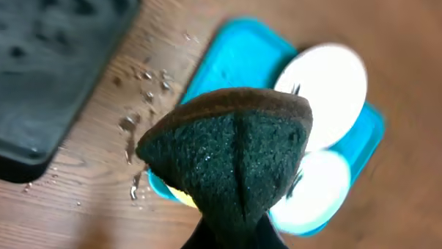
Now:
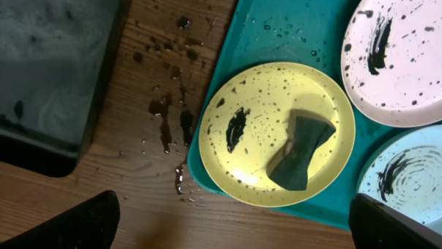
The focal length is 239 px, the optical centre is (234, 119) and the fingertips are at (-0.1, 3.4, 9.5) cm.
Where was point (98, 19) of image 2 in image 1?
[89, 46]
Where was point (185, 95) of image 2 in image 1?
[152, 116]
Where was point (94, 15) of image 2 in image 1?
[87, 43]
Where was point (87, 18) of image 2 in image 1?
[80, 44]
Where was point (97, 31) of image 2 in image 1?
[87, 56]
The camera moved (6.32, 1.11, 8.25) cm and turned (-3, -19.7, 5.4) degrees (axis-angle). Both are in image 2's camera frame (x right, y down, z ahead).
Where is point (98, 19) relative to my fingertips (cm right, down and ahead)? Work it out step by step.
In image 1: (89, 46)
Lens distortion: small
Corrected for the turn = (89, 46) rotated by (3, 19.7, -5.4) degrees = (178, 52)
Disparity in x = 178 - 98 = 80 px
Pixels from centre = 178 - 234 = -56 px
Depth = (focal length · move right - pixels from centre · move ahead) / disparity = (239 · 6.32 - (-56) · 8.25) / 80 = (1510.48 - (-462)) / 80 = 1972.48 / 80 = 24.7 cm
Right of the camera ≈ -14.3 cm
Down from the camera ≈ -10.4 cm
Offset = (right, down, depth) - fingertips = (-14.3, -10.4, 24.7) - (-0.1, 3.4, 9.5) = (-14.2, -13.8, 15.2) cm
Would the fingertips close on that exact spot? no
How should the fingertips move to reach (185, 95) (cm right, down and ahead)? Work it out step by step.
In image 1: (152, 116)
Lens distortion: small
Corrected for the turn = (152, 116) rotated by (3, 19.7, -5.4) degrees = (237, 107)
Disparity in x = 237 - 185 = 52 px
Pixels from centre = 237 - 234 = 3 px
Depth = (focal length · move right - pixels from centre · move ahead) / disparity = (239 · 6.32 - 3 · 8.25) / 52 = (1510.48 - 24.75) / 52 = 1485.73 / 52 = 28.6 cm
Right of the camera = (x - centre x) · depth / focal length = (185 - 234) · 28.6 / 239 = -5.9 cm
Down from the camera = (y - centre y) · depth / focal length = (95 - 119) · 28.6 / 239 = -2.9 cm
Offset = (right, down, depth) - fingertips = (-5.9, -2.9, 28.6) - (-0.1, 3.4, 9.5) = (-5.8, -6.3, 19.1) cm
Would the fingertips close on that exact spot? no
